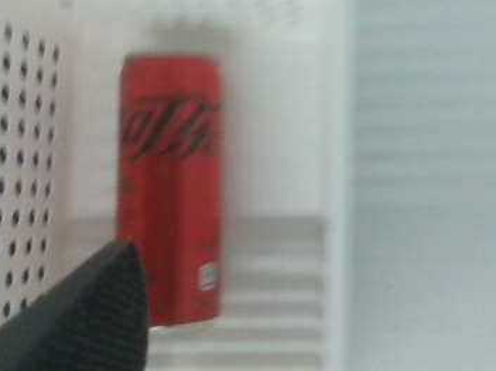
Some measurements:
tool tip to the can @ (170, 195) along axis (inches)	6.6
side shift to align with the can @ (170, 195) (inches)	3.0 to the left
